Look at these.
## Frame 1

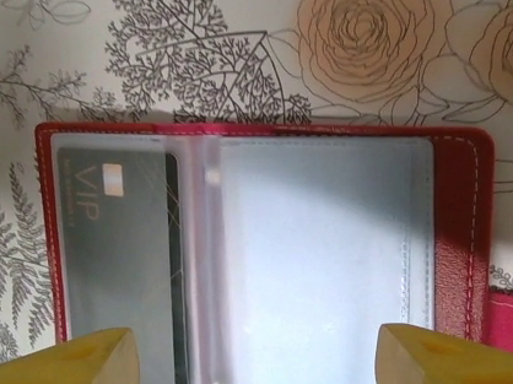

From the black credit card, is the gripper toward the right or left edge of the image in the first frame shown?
right
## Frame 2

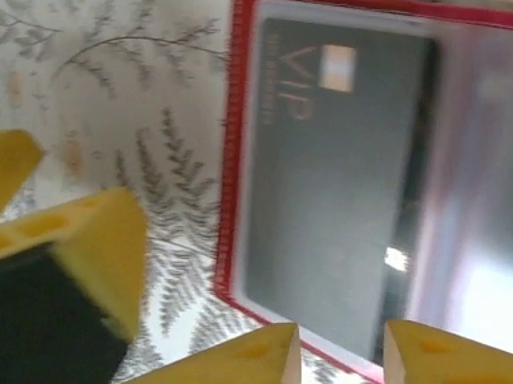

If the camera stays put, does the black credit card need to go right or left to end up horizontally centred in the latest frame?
left
